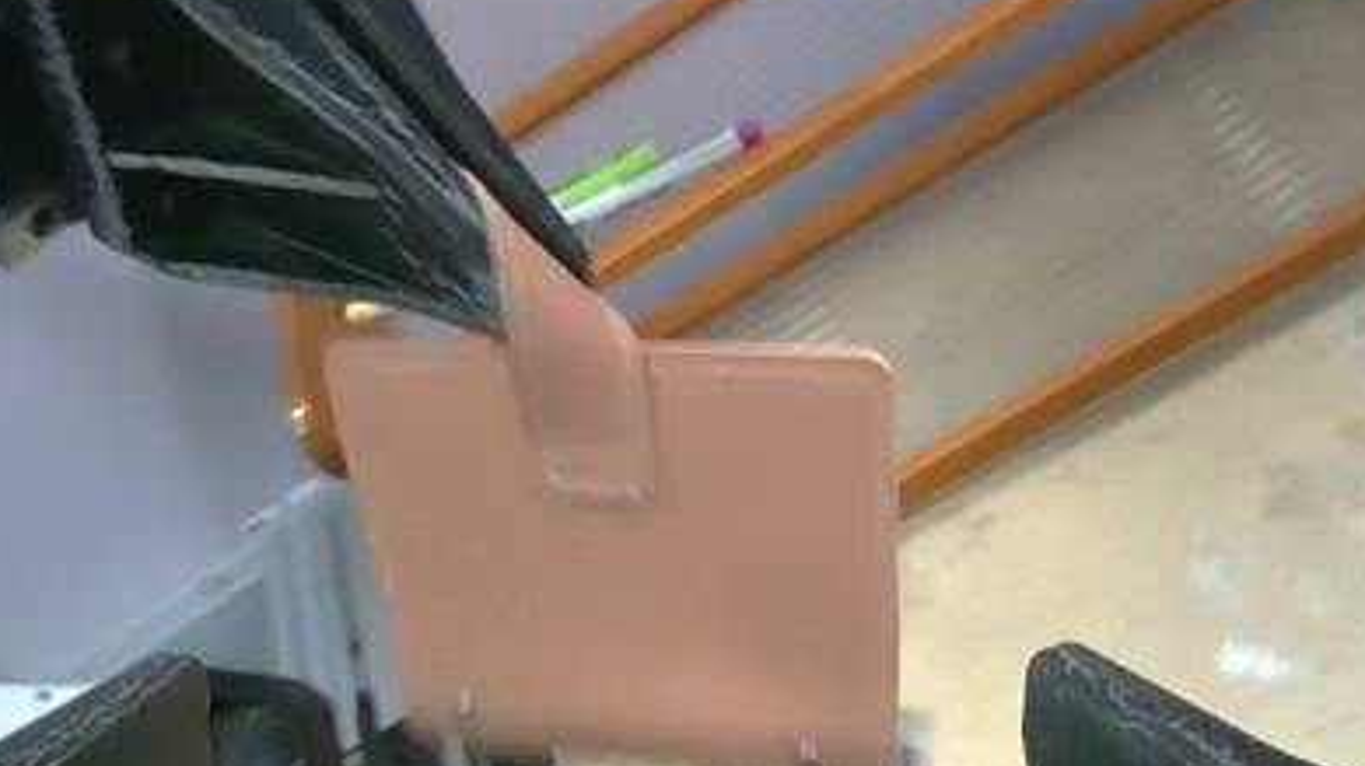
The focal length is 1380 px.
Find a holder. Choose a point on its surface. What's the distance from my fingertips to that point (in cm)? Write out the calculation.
Where the fingertips would meet: at (610, 671), depth ≈ 15.0 cm
Holder: at (635, 543), depth ≈ 24.1 cm
Ahead = object depth - fingertip depth = 24.1 - 15.0 = 9.1 cm
Right of the fingertips ≈ 0.4 cm
Down from the fingertips ≈ -1.3 cm
Distance = sqrt(ahead^2 + right^2 + down^2) = sqrt(9.1^2 + 0.4^2 + (-1.3)^2) = 9.2 cm
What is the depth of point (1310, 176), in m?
0.552
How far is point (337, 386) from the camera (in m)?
0.244
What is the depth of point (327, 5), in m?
0.208
